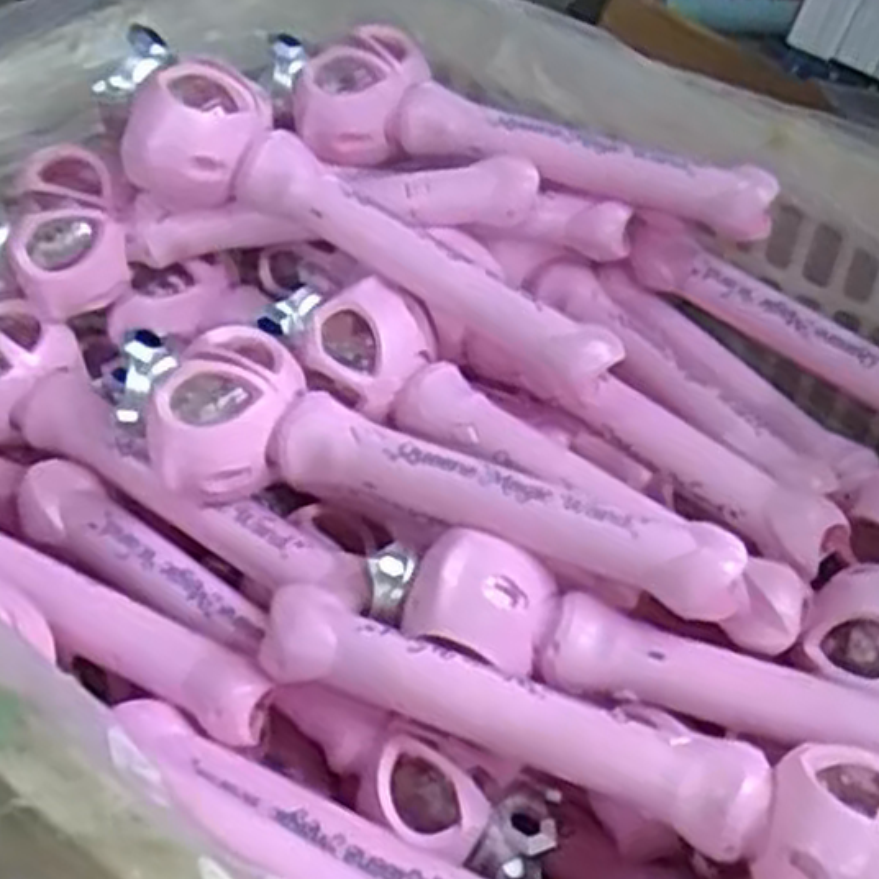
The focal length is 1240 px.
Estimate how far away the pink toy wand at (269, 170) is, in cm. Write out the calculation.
Endpoints: (141, 86), (586, 397)
Real span ≈ 33.2 cm
Span in the image = √((586 - 141)² + (397 - 86)²) = 543 px
Distance from the camera = focal length × real span / span in the image = 1240 × 33.2 / 543 = 75.8 cm
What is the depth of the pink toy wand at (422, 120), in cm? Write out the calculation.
Endpoints: (293, 91), (780, 187)
Real span ≈ 34.1 cm
Span in the image = √((780 - 293)² + (187 - 91)²) = 496 px
Distance from the camera = focal length × real span / span in the image = 1240 × 34.1 / 496 = 85.2 cm
